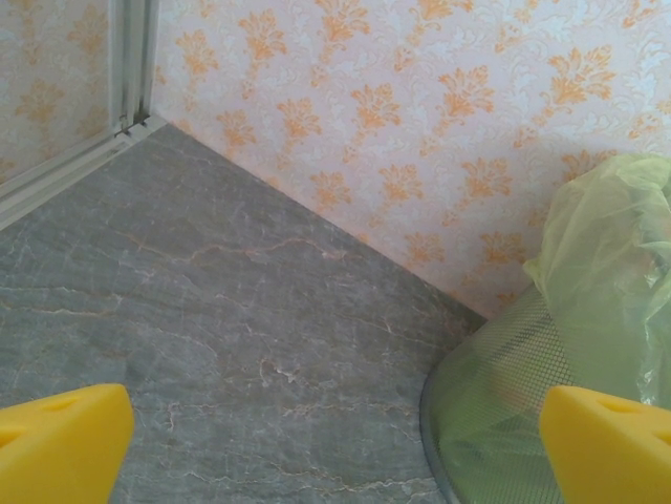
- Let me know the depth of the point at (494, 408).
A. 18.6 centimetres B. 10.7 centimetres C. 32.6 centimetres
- C
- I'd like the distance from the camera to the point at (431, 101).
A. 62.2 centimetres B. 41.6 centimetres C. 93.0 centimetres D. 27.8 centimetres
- B
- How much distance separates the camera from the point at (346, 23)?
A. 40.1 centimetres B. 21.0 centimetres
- A
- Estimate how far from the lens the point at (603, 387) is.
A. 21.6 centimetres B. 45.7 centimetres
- A
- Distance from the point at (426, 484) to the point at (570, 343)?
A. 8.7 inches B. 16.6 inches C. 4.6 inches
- A
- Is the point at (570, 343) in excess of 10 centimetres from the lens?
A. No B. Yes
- B
